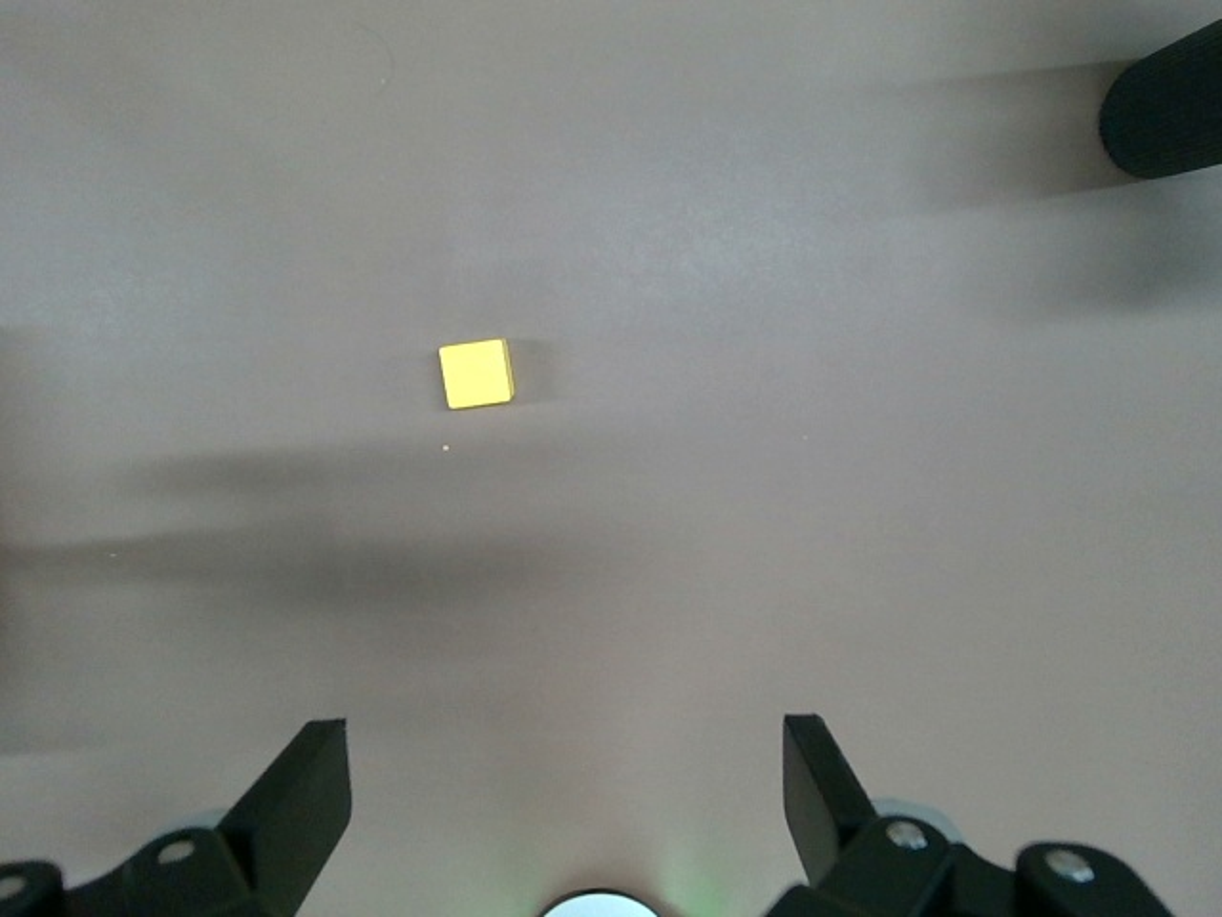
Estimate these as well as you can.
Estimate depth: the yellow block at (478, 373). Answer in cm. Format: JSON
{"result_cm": 58.0}
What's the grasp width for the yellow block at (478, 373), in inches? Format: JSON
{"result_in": 2.1}
